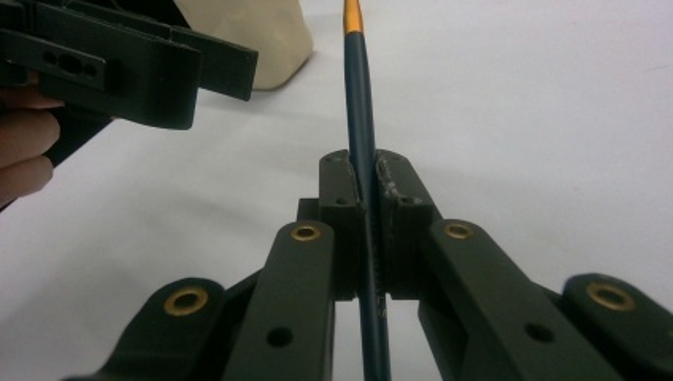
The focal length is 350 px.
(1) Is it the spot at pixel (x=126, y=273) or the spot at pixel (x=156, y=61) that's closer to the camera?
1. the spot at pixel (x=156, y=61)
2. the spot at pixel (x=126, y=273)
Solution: 1
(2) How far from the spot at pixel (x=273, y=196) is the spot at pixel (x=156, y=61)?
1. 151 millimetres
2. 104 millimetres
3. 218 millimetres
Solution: 1
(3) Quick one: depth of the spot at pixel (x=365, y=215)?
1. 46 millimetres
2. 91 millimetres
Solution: 2
